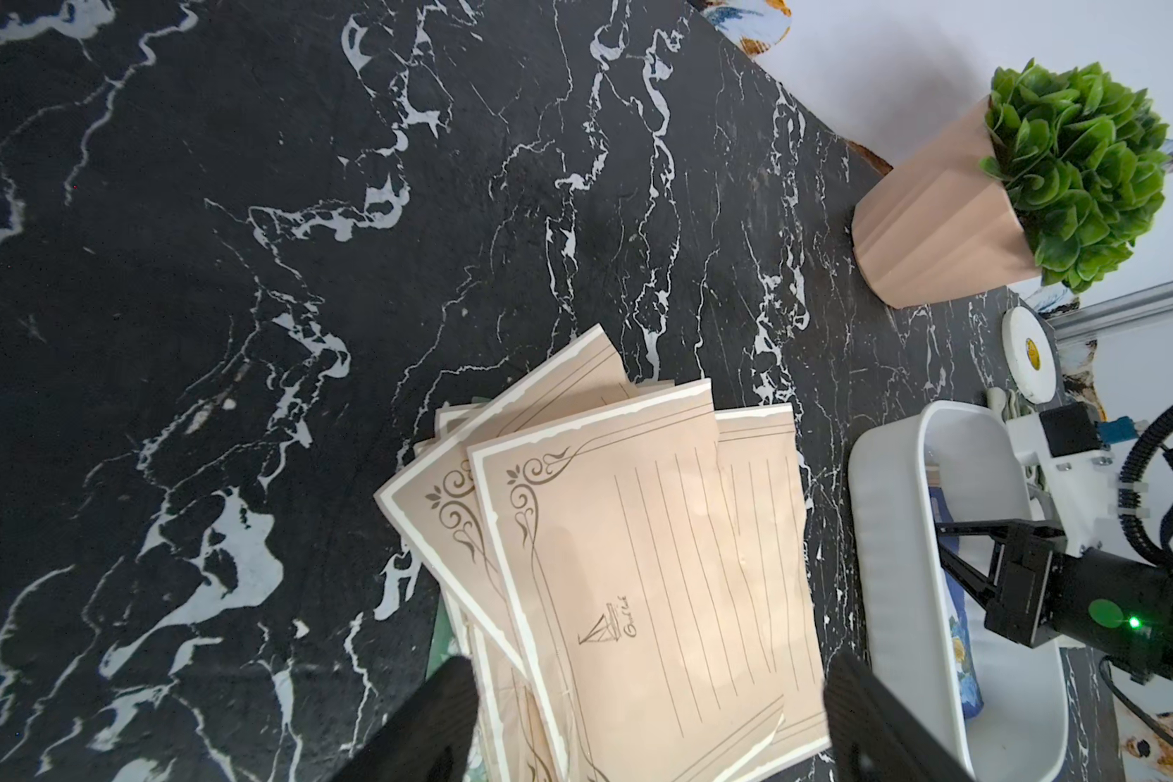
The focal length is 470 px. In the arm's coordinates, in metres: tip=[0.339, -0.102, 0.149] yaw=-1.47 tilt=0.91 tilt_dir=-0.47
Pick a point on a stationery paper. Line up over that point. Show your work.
Stationery paper: pixel (600, 491)
Where the gripper would land: (486, 616)
Error right in the picture ≈ 0.045 m
Error up in the picture ≈ 0.049 m
Picture right, in the arm's axes = (cos(yaw), sin(yaw)) = (cos(-1.47), sin(-1.47)) = (0.101, -0.995)
Picture up, in the arm's axes = (-sin(yaw), cos(yaw)) = (0.995, 0.101)
Move = error right · picture right + error up · picture up = 0.045 · (0.101, -0.995) + 0.049 · (0.995, 0.101) = (0.053, -0.040) m
Target = tip + move = (0.339, -0.102) + (0.053, -0.040) = (0.392, -0.142) m
Distance to move = √(0.053² + (-0.040)²) = 0.066 m
Lined up before the move (within 0.02 m)? 0.066 ≥ 0.02, so no
